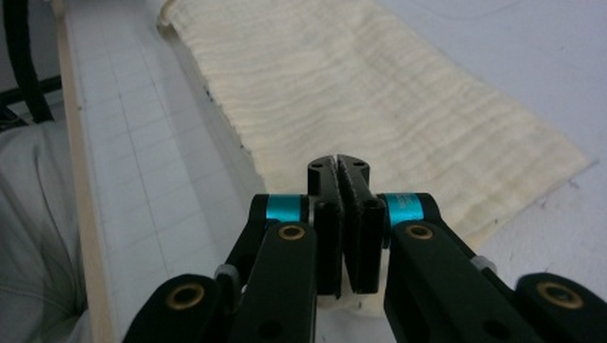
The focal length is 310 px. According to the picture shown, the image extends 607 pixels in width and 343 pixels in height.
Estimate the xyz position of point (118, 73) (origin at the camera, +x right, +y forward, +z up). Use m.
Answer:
(-0.136, 0.228, 0.072)

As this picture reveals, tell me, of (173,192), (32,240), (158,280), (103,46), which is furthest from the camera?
(32,240)

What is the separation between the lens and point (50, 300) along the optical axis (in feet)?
0.85

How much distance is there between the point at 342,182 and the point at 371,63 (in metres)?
0.15

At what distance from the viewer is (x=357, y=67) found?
0.704 ft

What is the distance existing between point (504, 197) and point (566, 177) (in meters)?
0.04

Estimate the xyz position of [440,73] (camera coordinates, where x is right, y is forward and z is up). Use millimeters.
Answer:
(91, 207, 65)

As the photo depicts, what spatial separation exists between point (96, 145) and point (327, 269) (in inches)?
6.82

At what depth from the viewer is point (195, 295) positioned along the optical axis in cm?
5.6

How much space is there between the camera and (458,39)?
0.749 ft

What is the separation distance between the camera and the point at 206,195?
6.32 inches

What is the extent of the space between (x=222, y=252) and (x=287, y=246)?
0.09 meters

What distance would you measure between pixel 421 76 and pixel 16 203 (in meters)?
0.36

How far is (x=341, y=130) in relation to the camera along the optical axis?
0.594 feet

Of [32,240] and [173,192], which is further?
[32,240]

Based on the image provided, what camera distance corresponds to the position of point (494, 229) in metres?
0.14

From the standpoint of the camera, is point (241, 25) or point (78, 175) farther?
point (241, 25)

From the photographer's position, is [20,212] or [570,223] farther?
[20,212]

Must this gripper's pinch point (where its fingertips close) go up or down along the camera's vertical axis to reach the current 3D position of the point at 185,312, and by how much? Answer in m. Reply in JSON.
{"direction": "down", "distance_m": 0.017}

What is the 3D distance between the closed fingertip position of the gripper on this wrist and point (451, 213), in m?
0.07

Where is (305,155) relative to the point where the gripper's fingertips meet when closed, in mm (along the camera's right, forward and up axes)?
(-7, 60, 15)

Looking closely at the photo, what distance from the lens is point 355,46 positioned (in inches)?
9.04

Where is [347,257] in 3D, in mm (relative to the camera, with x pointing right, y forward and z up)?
(12, 85, -24)

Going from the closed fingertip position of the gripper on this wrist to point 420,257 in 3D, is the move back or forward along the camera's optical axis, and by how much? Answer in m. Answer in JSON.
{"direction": "back", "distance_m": 0.051}

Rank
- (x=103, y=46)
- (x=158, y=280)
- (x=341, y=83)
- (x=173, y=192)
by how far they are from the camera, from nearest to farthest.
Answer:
1. (x=158, y=280)
2. (x=173, y=192)
3. (x=341, y=83)
4. (x=103, y=46)

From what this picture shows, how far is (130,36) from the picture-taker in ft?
0.84
